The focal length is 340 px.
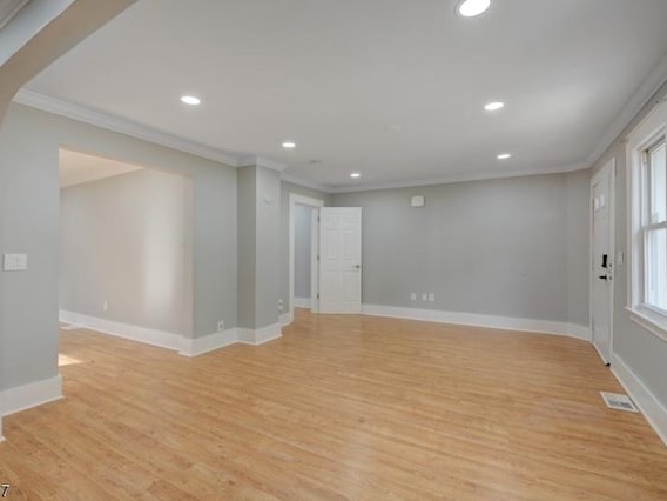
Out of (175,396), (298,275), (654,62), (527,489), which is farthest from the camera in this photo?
(298,275)

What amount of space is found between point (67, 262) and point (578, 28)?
23.9 feet

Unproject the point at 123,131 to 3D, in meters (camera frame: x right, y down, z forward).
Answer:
(-2.09, -1.19, 3.27)

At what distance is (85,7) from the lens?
133cm

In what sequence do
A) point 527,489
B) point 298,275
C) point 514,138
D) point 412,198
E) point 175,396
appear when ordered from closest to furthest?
point 527,489
point 175,396
point 514,138
point 412,198
point 298,275

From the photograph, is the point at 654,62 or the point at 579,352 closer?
the point at 654,62

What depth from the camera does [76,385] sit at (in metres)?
3.09

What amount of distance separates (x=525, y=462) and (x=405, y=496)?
0.85 metres

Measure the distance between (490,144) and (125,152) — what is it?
13.3 ft

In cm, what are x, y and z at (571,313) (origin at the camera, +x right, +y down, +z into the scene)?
(353, 94, 513)

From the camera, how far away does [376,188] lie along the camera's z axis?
6574 millimetres

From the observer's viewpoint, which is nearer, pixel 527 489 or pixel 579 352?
pixel 527 489

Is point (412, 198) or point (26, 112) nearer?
point (26, 112)

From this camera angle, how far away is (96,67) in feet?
7.35

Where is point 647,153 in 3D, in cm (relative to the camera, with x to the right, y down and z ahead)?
(269, -83, 298)

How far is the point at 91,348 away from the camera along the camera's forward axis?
166 inches

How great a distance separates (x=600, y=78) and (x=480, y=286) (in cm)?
373

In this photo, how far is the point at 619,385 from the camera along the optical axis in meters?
3.28

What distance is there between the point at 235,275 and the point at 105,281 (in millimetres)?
2230

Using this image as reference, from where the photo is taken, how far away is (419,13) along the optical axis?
5.81ft

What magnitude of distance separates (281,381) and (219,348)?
4.68 feet

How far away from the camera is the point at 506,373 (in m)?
3.56

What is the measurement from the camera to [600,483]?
1898 millimetres
